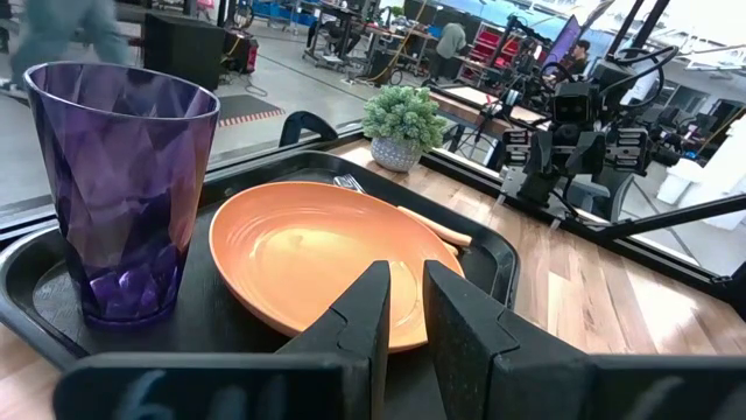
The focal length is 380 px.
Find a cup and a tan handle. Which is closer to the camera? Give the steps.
Cup: pixel (125, 120), depth ≈ 18.6 cm
Tan handle: pixel (464, 240), depth ≈ 50.0 cm
Compare the depths: 18.6 < 50.0
Closer to the camera: cup
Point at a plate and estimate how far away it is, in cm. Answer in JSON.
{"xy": [301, 233], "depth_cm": 41.1}
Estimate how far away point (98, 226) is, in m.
0.213
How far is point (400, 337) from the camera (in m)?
0.302
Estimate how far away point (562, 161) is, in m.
0.562
